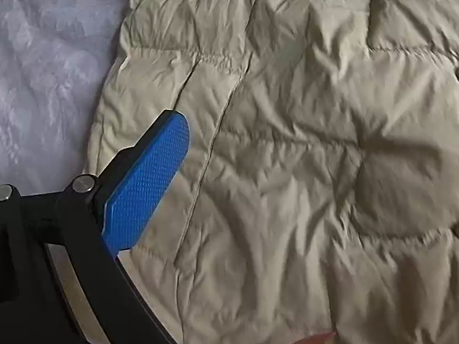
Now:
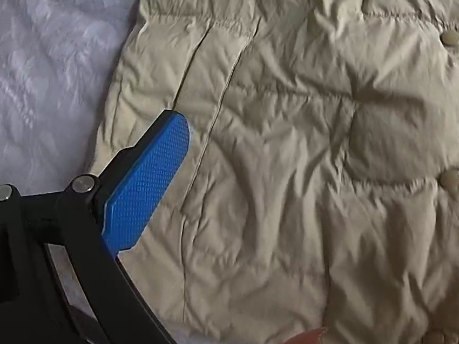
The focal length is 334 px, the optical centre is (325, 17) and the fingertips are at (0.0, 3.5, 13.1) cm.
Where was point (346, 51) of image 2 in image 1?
[350, 94]
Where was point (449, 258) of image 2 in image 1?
out of view
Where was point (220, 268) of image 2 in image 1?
[220, 323]
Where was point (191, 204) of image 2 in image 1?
[185, 258]
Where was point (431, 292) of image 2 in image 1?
out of view
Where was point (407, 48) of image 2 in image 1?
[419, 88]
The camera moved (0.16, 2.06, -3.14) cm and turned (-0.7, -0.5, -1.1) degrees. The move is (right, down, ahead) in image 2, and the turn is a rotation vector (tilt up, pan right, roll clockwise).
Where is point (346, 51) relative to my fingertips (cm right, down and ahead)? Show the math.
Match in image 1: (350, 94)
Lens distortion: small
Without the rotation = (350, 94) rotated by (0.7, 0.5, 1.1) degrees = (351, 90)
Disparity in y = 90 − 51 = 39 px
Pixels from centre = 90 − 17 = 73 px
Depth = (focal length × move down − pixels from centre × move ahead) ÷ disparity = (334 × 2.06 − 73 × (-3.14)) ÷ 39 = (688.04 − (-229.22)) ÷ 39 = 917.26 ÷ 39 = 23.5 cm
Right of the camera = (x − centre x) × depth ÷ focal length = (346 − 325) × 23.5 ÷ 334 = 1.5 cm
Down from the camera = (y − centre y) × depth ÷ focal length = (51 − 17) × 23.5 ÷ 334 = 2.4 cm
From the fingertips = (right, down, depth) − fingertips = (1.5, 2.4, 23.5) − (0.0, 3.5, 13.1) = (1.5, -1.1, 10.4) cm
Would the fingertips close on that exact spot? no
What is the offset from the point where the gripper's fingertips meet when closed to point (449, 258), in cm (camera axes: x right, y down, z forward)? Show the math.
Match in image 1: out of view, so can't triangulate
Depth by eye ≈ 16.1 cm
Right of the camera ≈ 7.9 cm
Down from the camera ≈ 15.4 cm
From the fingertips = (right, down, depth) − fingertips = (7.9, 15.4, 16.1) − (0.0, 3.5, 13.1) = (7.9, 11.9, 3.0) cm
Would the fingertips close on that exact spot? no
